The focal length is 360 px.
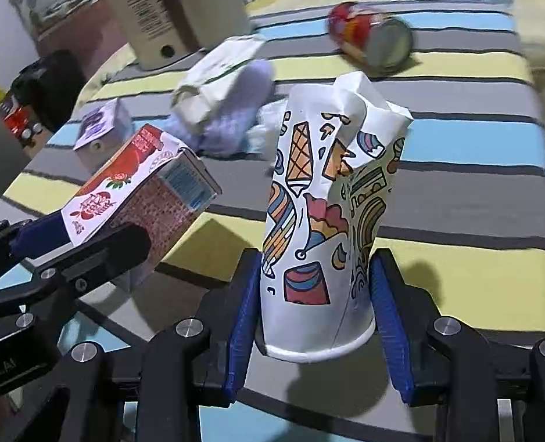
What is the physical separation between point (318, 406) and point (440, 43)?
317mm

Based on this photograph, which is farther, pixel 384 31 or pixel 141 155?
pixel 384 31

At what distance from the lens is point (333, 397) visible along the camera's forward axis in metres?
0.140

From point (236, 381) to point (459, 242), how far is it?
0.137 metres

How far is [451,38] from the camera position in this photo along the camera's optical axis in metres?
0.281

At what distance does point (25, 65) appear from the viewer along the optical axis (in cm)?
114.0

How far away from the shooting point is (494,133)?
19.5 cm

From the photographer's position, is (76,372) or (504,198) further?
(504,198)

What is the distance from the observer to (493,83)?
0.736ft

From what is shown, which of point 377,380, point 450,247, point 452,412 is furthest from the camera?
point 450,247

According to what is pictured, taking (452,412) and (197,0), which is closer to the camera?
(452,412)

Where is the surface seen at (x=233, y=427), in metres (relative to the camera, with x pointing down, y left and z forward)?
(0.096, 0.020, 0.145)

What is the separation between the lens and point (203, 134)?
0.263 m

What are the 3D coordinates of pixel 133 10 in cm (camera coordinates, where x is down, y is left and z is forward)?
(-27.6, 19.8, 39.8)

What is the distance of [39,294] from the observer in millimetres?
105

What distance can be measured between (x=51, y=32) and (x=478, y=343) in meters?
1.490

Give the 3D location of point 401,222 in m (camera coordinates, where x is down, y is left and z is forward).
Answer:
(0.002, -0.069, 0.183)

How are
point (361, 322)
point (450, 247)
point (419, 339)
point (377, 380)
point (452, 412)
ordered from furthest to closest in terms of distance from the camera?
1. point (450, 247)
2. point (377, 380)
3. point (361, 322)
4. point (419, 339)
5. point (452, 412)

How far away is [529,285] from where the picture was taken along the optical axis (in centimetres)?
13.5

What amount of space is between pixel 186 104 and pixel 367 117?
0.650ft

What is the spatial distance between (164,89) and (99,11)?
905 millimetres

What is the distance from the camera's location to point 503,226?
15.8 centimetres

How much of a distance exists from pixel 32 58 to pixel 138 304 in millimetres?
1528
